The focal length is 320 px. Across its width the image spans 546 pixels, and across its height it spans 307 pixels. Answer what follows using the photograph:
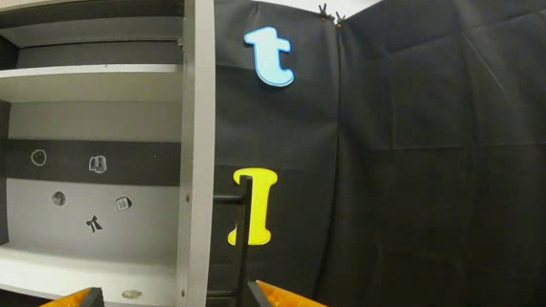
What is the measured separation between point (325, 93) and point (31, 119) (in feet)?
3.596

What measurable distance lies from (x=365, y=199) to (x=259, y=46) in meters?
0.781

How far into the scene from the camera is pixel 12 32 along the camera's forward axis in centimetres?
45.7

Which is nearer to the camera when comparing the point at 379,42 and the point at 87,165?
the point at 87,165

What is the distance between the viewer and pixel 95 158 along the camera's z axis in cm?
66.3

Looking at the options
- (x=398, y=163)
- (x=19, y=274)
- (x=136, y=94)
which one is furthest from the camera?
(x=398, y=163)

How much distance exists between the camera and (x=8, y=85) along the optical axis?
0.417 meters

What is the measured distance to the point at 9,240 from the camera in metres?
0.553

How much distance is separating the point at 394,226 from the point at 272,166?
518 millimetres

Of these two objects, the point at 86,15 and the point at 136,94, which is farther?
the point at 136,94

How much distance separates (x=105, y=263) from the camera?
0.591 metres

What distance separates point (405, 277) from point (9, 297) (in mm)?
1152

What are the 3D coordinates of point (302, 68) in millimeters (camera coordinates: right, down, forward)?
(139, -396, 1250)

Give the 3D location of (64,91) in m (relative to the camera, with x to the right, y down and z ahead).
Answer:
(-0.435, -0.157, 0.532)

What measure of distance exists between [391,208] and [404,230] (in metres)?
0.107

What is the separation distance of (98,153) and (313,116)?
0.850 meters

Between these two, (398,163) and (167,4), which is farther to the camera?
(398,163)

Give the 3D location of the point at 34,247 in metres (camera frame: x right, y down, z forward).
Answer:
(-0.587, 0.289, 0.574)

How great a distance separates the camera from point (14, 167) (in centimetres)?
57.5

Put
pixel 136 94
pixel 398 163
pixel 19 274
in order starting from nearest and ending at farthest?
pixel 19 274, pixel 136 94, pixel 398 163

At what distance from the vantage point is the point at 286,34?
1.248 meters

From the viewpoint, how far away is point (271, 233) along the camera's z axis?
1153mm

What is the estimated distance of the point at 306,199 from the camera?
3.982ft
